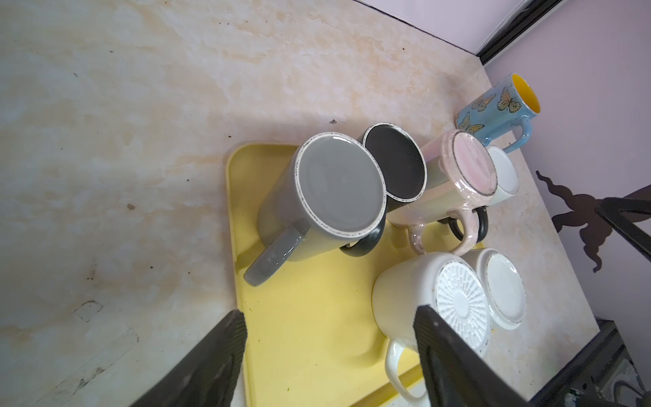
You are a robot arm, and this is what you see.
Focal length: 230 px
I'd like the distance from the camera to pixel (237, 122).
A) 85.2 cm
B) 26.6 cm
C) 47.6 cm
B)
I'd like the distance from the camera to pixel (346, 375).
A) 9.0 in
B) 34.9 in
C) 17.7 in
A)
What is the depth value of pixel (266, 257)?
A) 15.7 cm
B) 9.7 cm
A)
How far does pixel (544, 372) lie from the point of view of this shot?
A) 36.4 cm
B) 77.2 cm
A)
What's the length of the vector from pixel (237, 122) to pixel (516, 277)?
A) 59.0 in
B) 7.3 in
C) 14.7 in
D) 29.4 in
C)
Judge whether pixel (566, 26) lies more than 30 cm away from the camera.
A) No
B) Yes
B)
